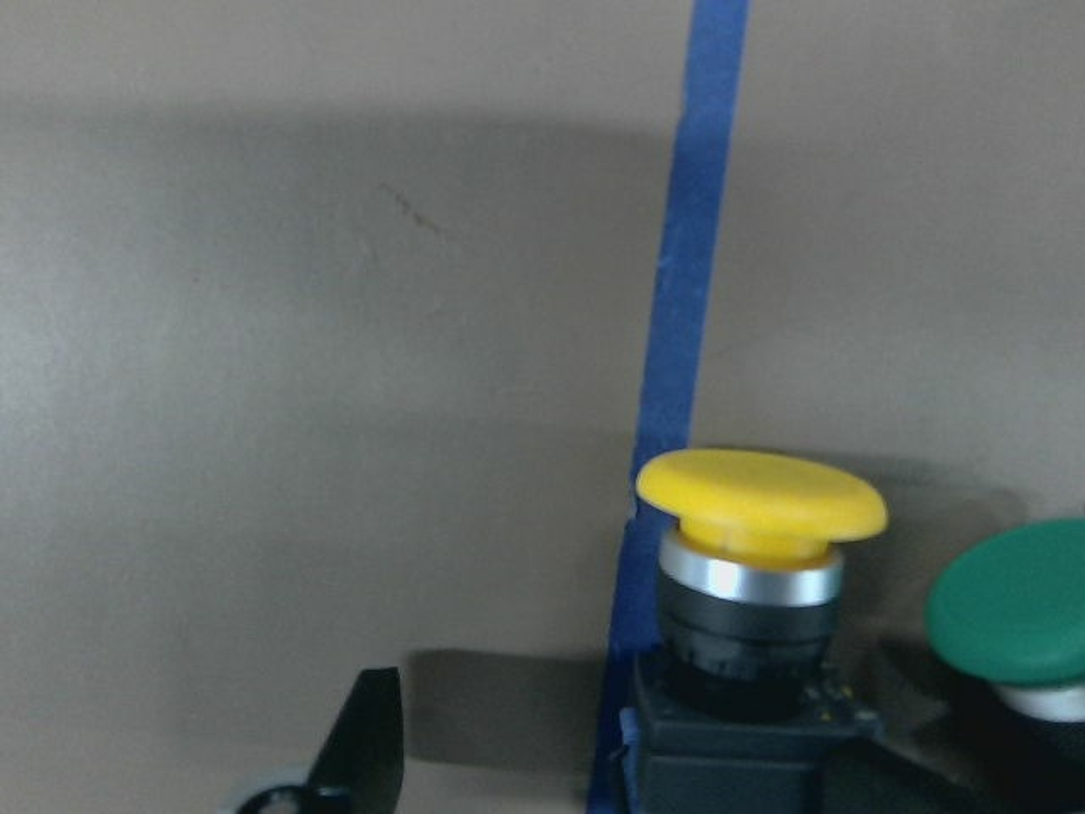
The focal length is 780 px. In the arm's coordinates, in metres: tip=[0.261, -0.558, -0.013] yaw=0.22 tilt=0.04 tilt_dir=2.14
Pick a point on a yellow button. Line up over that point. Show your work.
Yellow button: pixel (748, 507)
Going straight down, the gripper lands at: (608, 691)
Gap right in the image: about 0.019 m
Gap up in the image: about 0.046 m
Image right, in the arm's axes = (cos(yaw), sin(yaw)) = (cos(0.22), sin(0.22)) = (0.976, 0.218)
Image up, in the arm's axes = (-sin(yaw), cos(yaw)) = (-0.218, 0.976)
Move = gap right * image right + gap up * image up = 0.019 * (0.976, 0.218) + 0.046 * (-0.218, 0.976) = (0.009, 0.049) m
Goal = tip + move = (0.261, -0.558) + (0.009, 0.049) = (0.270, -0.509) m
Distance to move = sqrt(0.009^2 + 0.049^2) = 0.050 m
Lined up to begin with (within 0.02 m)? 0.050 >= 0.02, so no
